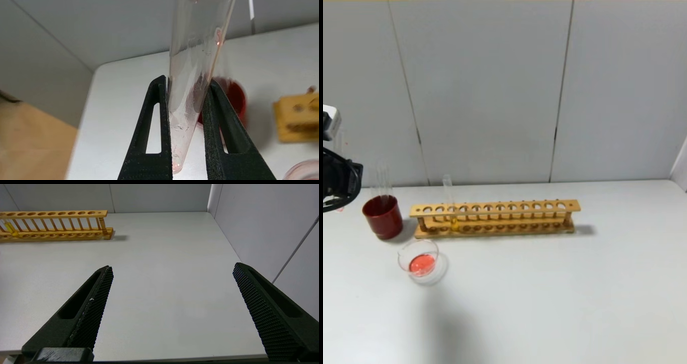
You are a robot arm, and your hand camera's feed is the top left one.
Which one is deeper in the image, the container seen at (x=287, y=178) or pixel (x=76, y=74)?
pixel (x=76, y=74)
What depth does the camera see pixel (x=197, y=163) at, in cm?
37.4
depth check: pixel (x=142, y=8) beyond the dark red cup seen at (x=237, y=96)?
Yes.
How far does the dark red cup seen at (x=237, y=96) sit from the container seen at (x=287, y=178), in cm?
13.1
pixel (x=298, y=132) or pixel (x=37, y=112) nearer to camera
pixel (x=298, y=132)
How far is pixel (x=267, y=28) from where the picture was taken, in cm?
45.0
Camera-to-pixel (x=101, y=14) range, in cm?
45.2
